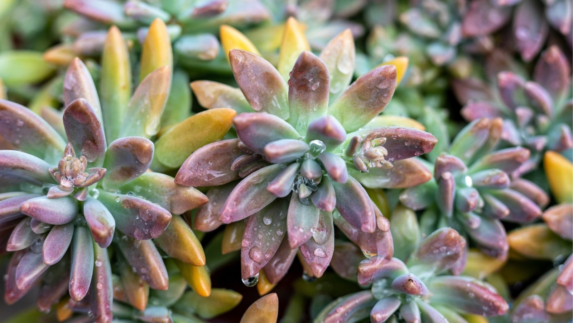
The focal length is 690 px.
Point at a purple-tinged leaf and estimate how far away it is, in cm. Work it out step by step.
Pixel: (308, 90)
Opposite edges: (302, 132), (312, 53)
Size in pixels = √((312 - 302)² + (132 - 53)²) = 80 px
Physical size ≈ 2.5 cm
Depth = focal length × physical size / size in pixels = 690 × 2.5 / 80 = 21.6 cm
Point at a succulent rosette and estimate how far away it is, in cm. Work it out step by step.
Pixel: (301, 159)
Opposite edges: (242, 274), (379, 67)
Size in pixels = √((379 - 242)² + (274 - 67)²) = 248 px
Physical size ≈ 7.6 cm
Depth = focal length × physical size / size in pixels = 690 × 7.6 / 248 = 21.1 cm
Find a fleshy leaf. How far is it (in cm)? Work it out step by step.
Pixel: (114, 82)
Opposite edges: (112, 141), (116, 27)
Size in pixels = √((116 - 112)² + (141 - 27)²) = 114 px
Physical size ≈ 4.0 cm
Depth = focal length × physical size / size in pixels = 690 × 4.0 / 114 = 24.2 cm
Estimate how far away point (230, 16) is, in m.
0.263
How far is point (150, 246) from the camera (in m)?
0.219
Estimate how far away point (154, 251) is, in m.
0.219
